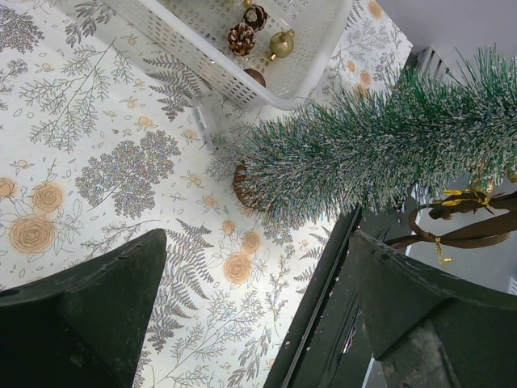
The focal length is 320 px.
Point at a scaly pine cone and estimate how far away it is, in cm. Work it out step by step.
Position in the image: (241, 35)
Edge pixels: (228, 39), (254, 39)
Size in the image = 254 - 228 = 26 px
Physical size ~ 3.8 cm
Distance from the camera = focal length * physical size / size in the image = 320 * 3.8 / 26 = 46.8 cm
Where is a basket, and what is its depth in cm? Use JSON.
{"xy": [203, 28], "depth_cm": 46.3}
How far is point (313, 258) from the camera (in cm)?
48.7
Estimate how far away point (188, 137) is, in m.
0.425
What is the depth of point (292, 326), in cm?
45.3
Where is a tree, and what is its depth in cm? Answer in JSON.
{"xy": [318, 161], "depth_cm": 30.3}
